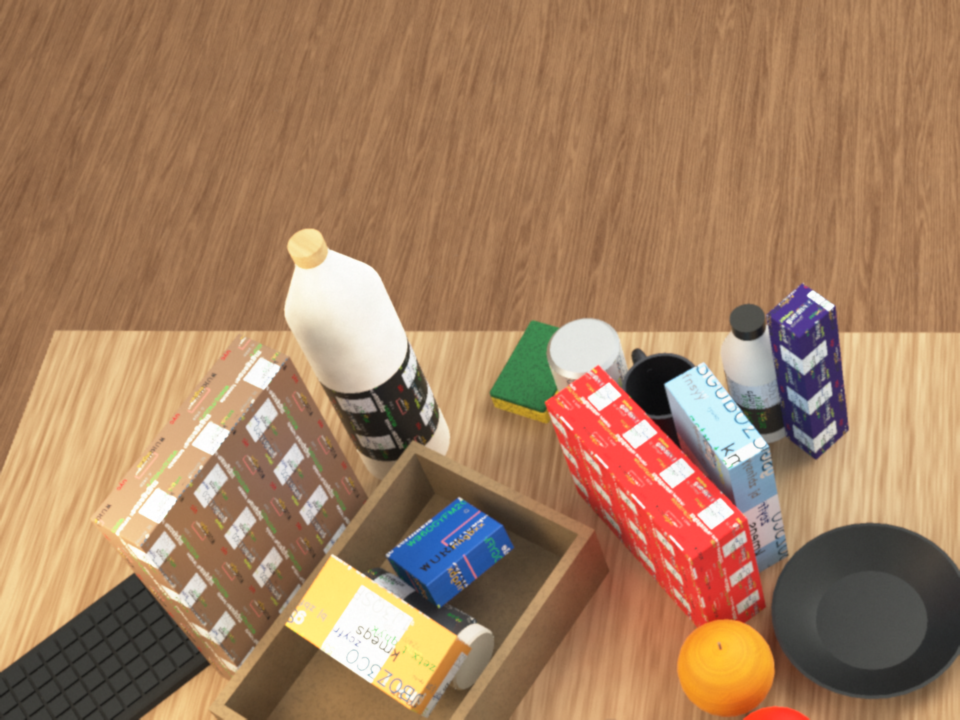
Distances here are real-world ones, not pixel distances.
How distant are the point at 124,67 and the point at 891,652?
2.29 m

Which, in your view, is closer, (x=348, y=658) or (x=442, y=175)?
(x=348, y=658)

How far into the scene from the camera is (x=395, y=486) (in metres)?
1.52

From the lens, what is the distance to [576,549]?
1434mm

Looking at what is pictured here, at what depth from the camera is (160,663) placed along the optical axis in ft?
5.03

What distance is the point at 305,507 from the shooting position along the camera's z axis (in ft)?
4.75

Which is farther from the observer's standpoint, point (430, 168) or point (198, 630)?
point (430, 168)

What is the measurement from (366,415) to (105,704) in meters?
0.35

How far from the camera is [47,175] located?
314.2 cm

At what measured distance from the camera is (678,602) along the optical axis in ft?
4.77

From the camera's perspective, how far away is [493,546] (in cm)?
145.1

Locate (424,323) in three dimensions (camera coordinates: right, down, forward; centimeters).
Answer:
(-9.0, -5.9, 272.8)

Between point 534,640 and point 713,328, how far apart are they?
48.83 inches

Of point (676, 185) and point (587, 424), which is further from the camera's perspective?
point (676, 185)

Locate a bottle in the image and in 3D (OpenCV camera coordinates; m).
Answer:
[360,354], at (-0.102, -0.005, 1.443)

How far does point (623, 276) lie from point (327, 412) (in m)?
1.10

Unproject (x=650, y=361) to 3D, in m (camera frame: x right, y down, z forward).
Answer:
(0.151, 0.001, 1.500)

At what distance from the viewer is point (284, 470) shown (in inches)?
55.16
